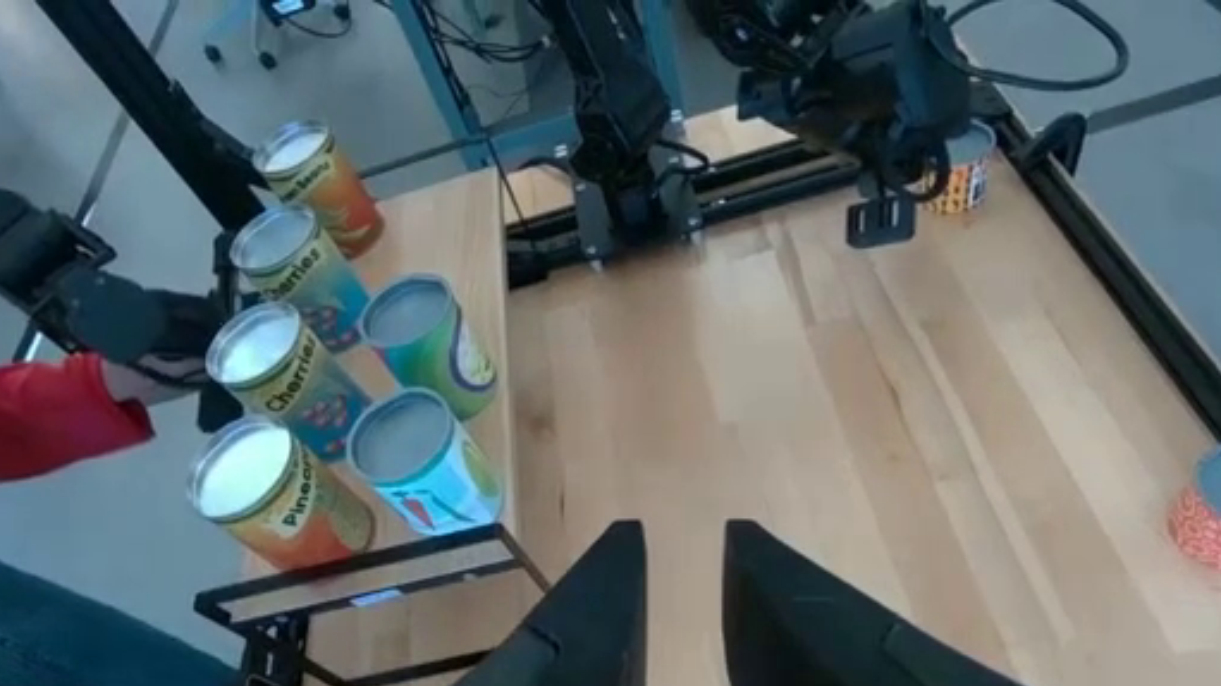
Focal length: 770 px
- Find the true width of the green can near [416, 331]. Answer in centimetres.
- Around 5.6 cm
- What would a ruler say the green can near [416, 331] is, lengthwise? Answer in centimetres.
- Around 10.0 cm
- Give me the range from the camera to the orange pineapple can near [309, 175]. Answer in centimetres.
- Around 62.1 cm
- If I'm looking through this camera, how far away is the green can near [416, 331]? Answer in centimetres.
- Around 48.8 cm
